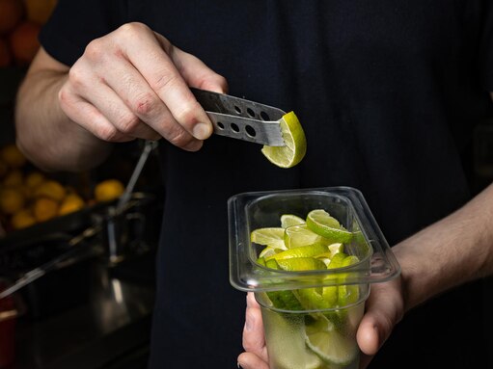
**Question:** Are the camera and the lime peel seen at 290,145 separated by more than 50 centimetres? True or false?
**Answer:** True

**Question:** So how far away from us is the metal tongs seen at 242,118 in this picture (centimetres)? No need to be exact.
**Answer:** 98

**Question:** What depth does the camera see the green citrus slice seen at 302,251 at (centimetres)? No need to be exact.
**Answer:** 97

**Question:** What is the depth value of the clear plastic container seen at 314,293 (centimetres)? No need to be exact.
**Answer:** 92

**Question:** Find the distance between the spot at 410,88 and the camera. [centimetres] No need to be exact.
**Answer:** 125

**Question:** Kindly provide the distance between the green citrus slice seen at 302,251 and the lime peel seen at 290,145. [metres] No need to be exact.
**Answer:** 0.12

